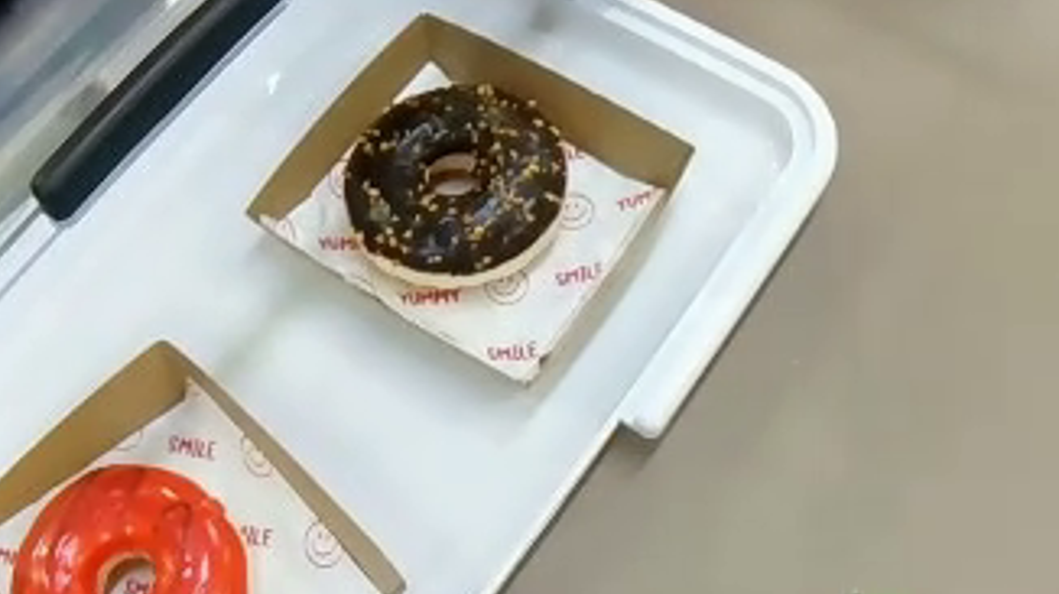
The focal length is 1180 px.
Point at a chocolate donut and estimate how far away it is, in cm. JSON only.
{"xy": [456, 180], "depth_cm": 48.9}
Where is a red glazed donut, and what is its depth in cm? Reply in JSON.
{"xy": [115, 517], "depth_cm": 41.9}
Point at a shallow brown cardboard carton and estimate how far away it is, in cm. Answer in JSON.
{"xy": [151, 381], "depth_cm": 45.6}
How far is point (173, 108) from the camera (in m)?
0.31
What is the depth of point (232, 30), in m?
0.32
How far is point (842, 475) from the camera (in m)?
0.45
